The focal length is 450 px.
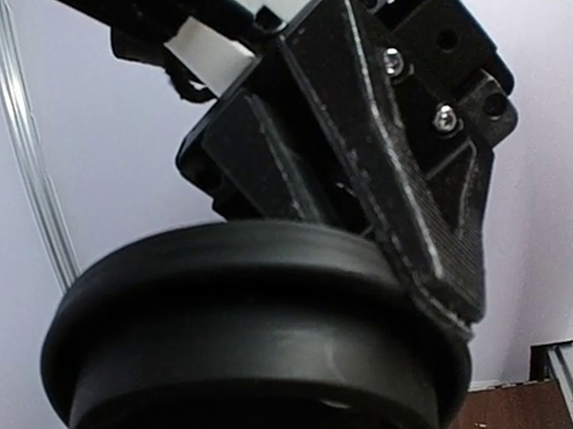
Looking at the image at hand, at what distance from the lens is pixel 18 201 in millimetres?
648

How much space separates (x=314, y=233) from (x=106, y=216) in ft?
2.222

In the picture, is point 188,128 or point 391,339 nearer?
point 391,339

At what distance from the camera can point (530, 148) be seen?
19.30 inches

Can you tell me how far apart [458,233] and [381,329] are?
0.029 metres

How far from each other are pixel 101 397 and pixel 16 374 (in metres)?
0.679

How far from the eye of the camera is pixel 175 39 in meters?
0.124

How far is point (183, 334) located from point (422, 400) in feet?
0.124

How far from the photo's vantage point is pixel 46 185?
68.5 cm

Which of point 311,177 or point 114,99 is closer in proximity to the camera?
point 311,177

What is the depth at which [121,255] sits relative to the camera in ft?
0.214

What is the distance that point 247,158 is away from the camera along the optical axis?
103 millimetres

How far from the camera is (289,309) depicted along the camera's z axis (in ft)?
0.200

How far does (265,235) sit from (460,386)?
0.047 metres

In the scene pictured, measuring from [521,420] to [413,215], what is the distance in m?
0.501

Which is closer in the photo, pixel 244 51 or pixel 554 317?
pixel 244 51

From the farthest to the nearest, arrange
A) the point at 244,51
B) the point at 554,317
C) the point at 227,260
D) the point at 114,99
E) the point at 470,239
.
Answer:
1. the point at 114,99
2. the point at 554,317
3. the point at 244,51
4. the point at 470,239
5. the point at 227,260

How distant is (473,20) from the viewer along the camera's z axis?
119 mm

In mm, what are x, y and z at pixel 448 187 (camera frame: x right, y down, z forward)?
(39, -7, 103)

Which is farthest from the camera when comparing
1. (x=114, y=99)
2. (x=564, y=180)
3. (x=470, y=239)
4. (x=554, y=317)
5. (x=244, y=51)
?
(x=114, y=99)

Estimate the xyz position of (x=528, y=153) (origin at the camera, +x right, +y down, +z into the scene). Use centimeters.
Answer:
(29.3, -7.5, 49.3)

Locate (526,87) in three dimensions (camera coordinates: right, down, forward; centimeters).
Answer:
(28.6, -15.0, 47.2)

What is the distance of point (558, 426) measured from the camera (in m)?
0.403
